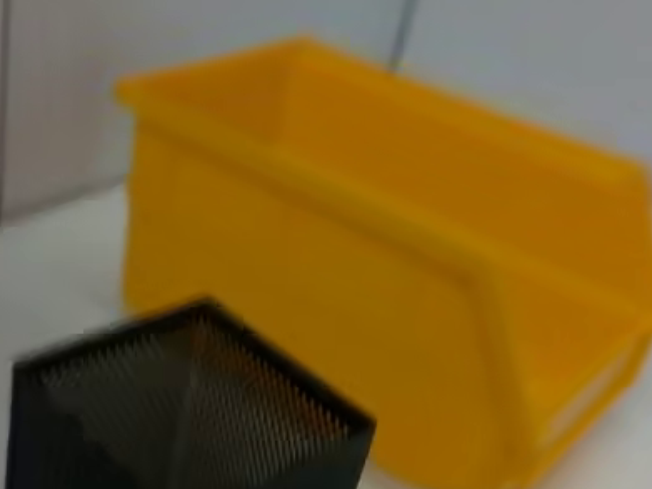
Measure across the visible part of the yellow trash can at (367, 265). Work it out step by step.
Physical span ≈ 23.9 cm
Edge pixels: (129, 177), (640, 367)
Span in pixels = √((640 − 129)² + (367 − 177)²) = 545 px
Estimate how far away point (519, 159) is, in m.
0.46
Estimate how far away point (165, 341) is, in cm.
31.0
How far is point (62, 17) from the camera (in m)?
0.53
